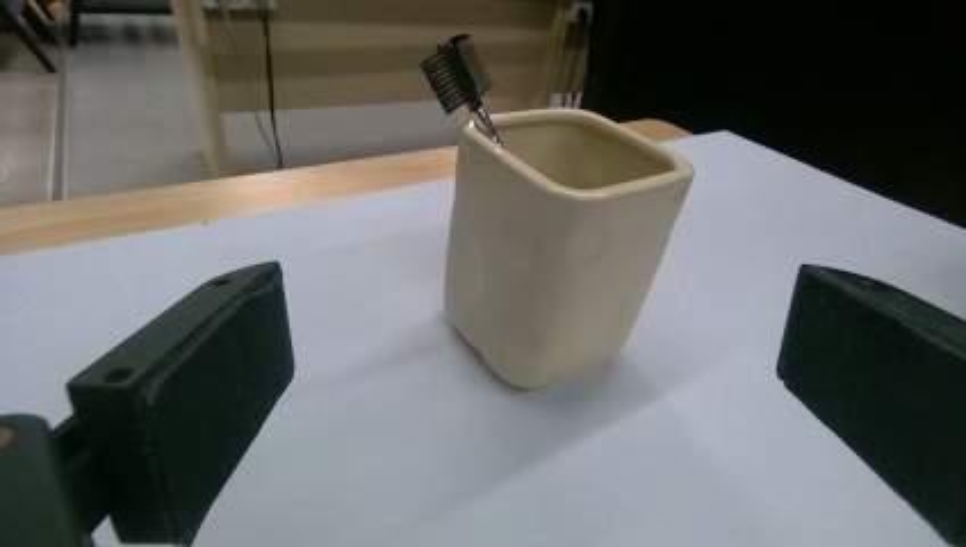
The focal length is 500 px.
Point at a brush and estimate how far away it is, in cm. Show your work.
Location: (454, 71)
Endpoints: (441, 108), (490, 83)
Apparent size = sqrt((490 - 441)**2 + (108 - 83)**2) = 55 px
Physical size ~ 2.3 cm
Distance from the camera = focal length * physical size / apparent size = 500 * 2.3 / 55 = 20.9 cm
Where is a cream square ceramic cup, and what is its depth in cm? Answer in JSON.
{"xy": [568, 199], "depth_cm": 17.2}
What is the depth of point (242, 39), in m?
1.31
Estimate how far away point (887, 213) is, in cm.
47.5
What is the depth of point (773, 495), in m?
0.21
